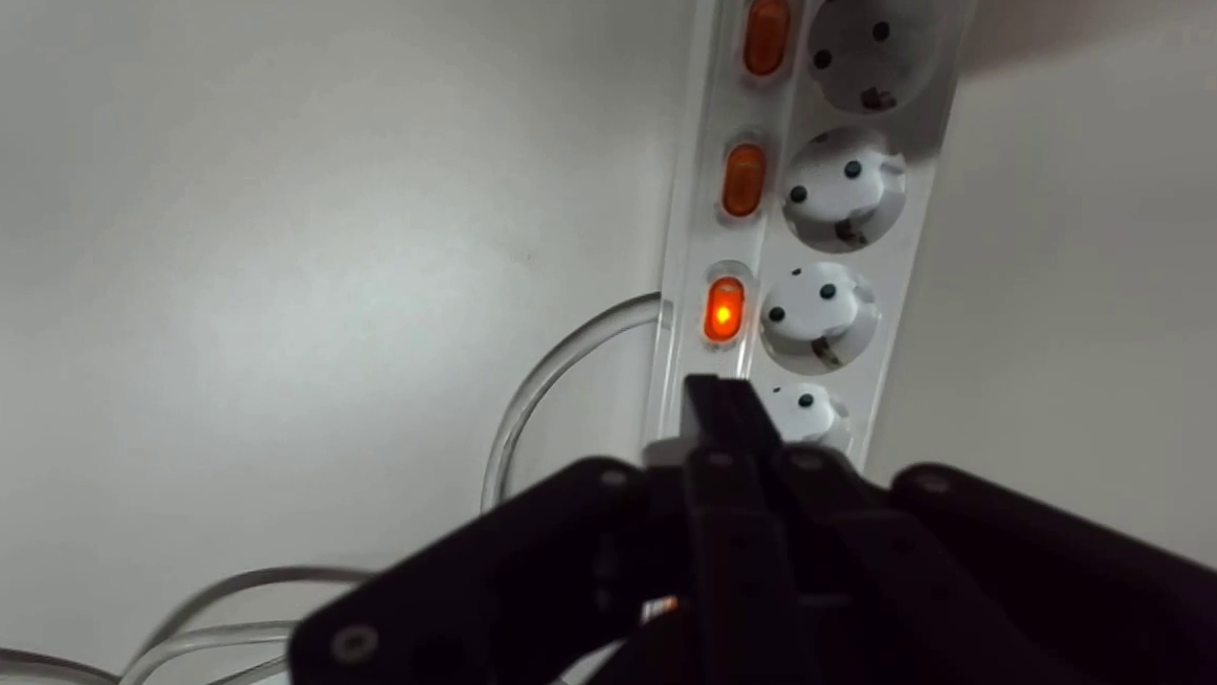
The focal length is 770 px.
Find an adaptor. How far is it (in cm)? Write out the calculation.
Location: (789, 261)
Edges: (676, 180), (925, 213)
Apparent size = sqrt((925 - 676)^2 + (213 - 180)^2) = 251 px
Actual size: about 7.9 cm
Distance from the camera = focal length * actual size / apparent size = 770 * 7.9 / 251 = 24.2 cm
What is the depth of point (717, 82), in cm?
22.7
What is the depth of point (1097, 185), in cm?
28.5
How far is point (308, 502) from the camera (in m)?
0.33
